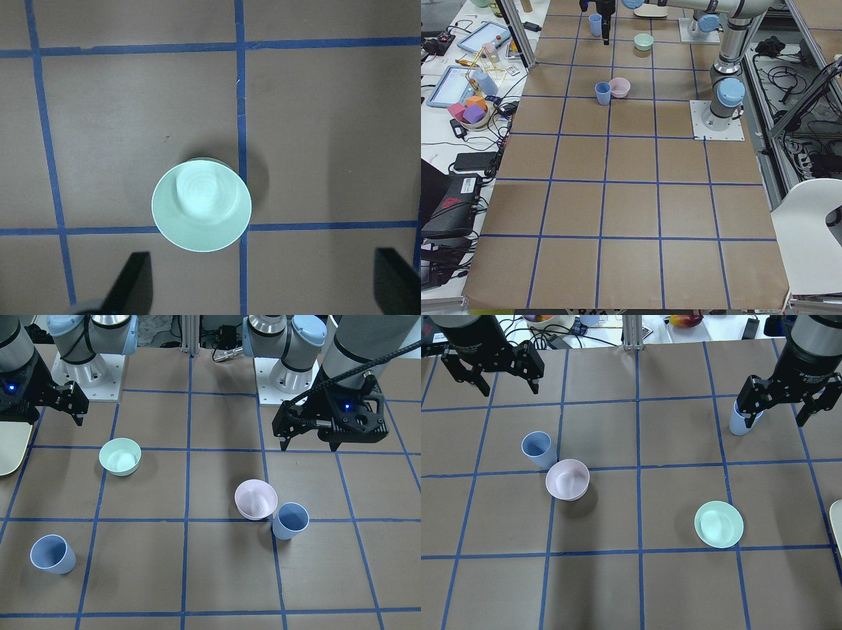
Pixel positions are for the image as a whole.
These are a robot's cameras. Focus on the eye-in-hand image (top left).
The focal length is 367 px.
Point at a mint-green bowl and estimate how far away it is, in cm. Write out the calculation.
Pixel: (202, 205)
Edge pixels: (167, 171), (236, 240)
Span in the image = √((236 - 167)² + (240 - 171)²) = 98 px
Actual span ≈ 12.0 cm
Depth = focal length × actual span / span in the image = 367 × 12.0 / 98 = 44.9 cm
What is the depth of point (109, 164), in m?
0.469
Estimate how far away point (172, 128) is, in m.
0.456
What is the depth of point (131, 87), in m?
0.444
